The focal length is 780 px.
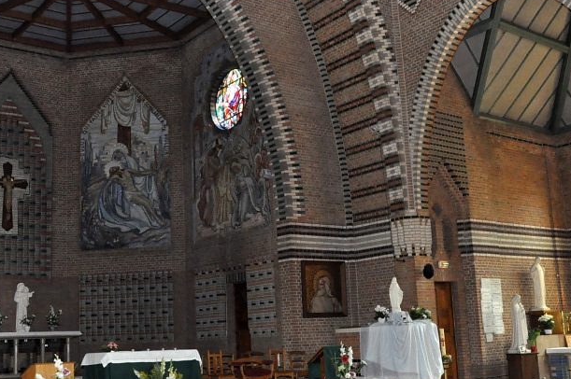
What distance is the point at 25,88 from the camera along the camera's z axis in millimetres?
21688

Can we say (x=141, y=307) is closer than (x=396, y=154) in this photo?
No

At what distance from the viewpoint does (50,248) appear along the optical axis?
21.4 meters

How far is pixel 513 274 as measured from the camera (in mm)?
19642

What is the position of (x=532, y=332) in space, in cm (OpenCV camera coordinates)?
(568, 331, 1841)

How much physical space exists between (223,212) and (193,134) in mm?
2821

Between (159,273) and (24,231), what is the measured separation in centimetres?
385

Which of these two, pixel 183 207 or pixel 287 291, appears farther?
pixel 183 207

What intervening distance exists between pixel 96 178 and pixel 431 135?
9846 mm

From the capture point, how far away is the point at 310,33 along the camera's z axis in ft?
57.7

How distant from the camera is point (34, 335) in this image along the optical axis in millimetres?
16813

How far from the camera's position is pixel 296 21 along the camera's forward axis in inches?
695

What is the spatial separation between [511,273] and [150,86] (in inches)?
435

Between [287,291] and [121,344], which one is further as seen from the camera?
[121,344]

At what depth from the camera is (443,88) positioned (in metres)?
18.9

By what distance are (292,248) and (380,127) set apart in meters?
3.19

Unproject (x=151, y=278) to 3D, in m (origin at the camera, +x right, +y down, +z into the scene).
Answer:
(-3.68, 2.46, 21.40)

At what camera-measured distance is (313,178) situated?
56.5 feet

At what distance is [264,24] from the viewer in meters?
17.1

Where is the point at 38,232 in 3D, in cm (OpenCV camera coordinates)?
(-681, 120, 2130)

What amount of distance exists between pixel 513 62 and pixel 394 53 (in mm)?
4192
